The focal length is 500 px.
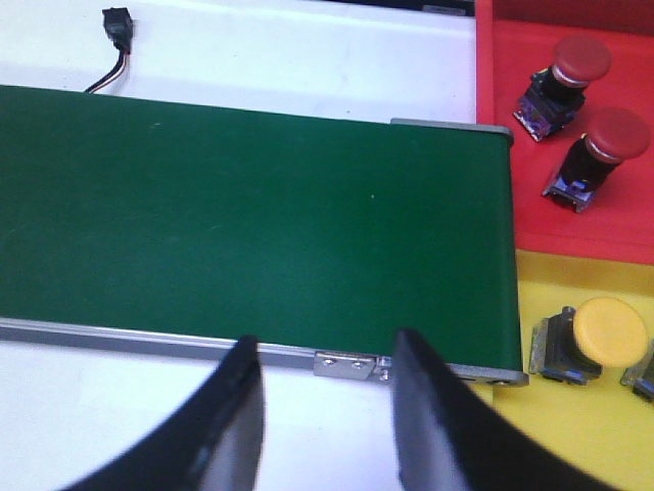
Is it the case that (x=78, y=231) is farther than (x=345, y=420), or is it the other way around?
(x=345, y=420)

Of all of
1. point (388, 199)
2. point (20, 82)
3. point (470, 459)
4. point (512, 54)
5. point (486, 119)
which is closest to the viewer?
point (470, 459)

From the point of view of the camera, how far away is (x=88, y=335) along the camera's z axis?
0.276 meters

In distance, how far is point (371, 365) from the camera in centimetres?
27.8

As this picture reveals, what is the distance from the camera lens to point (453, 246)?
297mm

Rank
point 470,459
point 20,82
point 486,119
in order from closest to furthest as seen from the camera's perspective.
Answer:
point 470,459 → point 486,119 → point 20,82

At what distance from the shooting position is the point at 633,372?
12.73 inches

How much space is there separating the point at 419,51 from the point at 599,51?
0.145 meters

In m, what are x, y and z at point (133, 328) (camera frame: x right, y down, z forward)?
(-0.103, 0.051, 0.273)

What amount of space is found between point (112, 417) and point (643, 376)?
1.081ft

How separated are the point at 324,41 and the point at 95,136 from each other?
21.8cm

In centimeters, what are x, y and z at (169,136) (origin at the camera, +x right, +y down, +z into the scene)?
(-9.8, -6.1, 31.9)

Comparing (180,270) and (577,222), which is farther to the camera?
(577,222)

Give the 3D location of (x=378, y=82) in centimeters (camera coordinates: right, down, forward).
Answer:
(4.7, -12.8, 42.6)

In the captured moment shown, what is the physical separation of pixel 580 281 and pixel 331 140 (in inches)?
7.89

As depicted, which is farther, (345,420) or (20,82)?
(20,82)

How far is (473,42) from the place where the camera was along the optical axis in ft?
1.472

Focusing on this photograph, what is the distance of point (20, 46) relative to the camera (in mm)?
430

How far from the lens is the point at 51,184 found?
30.4cm

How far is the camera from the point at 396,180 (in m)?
0.313

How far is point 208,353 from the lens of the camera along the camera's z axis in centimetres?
29.6

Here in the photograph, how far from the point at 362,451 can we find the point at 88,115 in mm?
272

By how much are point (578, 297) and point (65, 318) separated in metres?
0.329
